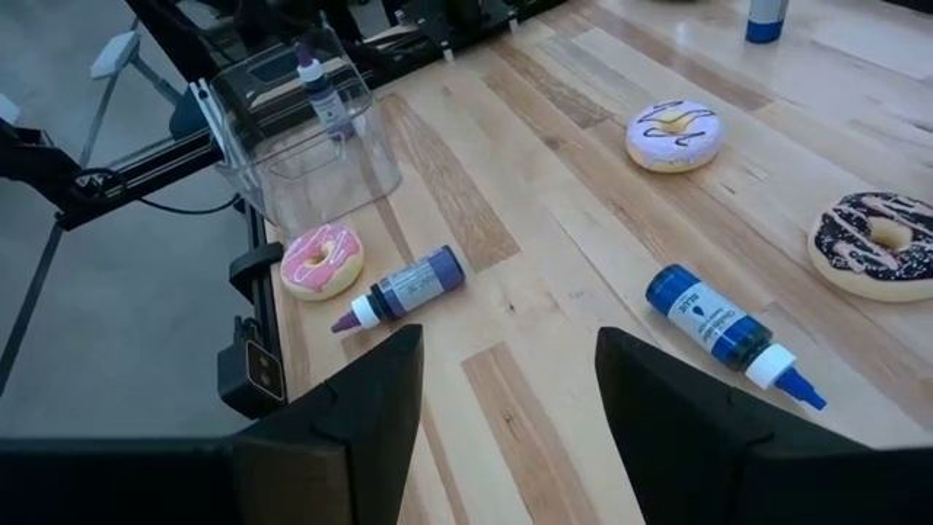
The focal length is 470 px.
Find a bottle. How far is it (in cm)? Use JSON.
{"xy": [715, 321], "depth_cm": 30.1}
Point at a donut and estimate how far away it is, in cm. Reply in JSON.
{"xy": [869, 241], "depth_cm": 31.2}
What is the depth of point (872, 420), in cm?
27.2
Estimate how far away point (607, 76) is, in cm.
55.9
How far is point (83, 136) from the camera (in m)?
3.114
